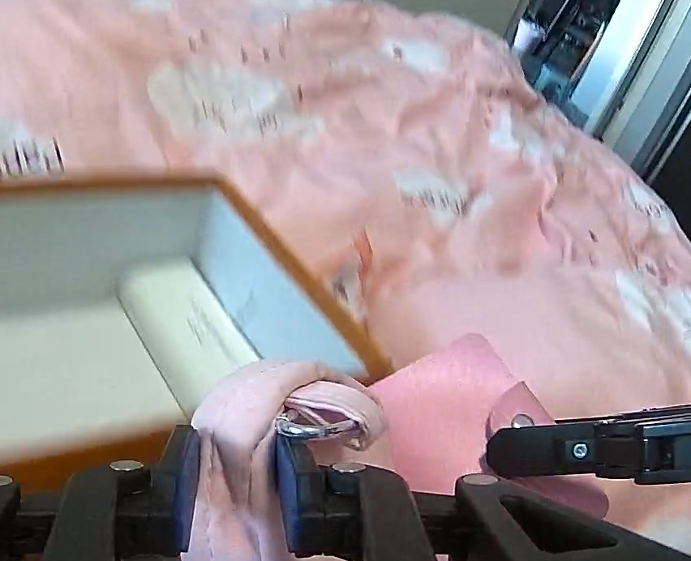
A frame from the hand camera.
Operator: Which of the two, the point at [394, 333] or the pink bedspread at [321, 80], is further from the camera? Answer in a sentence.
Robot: I'd go with the pink bedspread at [321, 80].
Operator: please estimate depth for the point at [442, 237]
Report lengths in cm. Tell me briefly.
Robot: 61.2 cm from the camera.
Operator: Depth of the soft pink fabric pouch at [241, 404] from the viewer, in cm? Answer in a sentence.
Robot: It's about 14.4 cm away.
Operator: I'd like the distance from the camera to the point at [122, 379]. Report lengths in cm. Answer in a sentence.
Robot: I'd estimate 39.1 cm.
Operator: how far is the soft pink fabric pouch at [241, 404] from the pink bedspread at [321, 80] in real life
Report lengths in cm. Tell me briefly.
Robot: About 72.6 cm, straight-line.
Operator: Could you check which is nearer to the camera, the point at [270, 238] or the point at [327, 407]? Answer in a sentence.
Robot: The point at [327, 407] is nearer the lens.
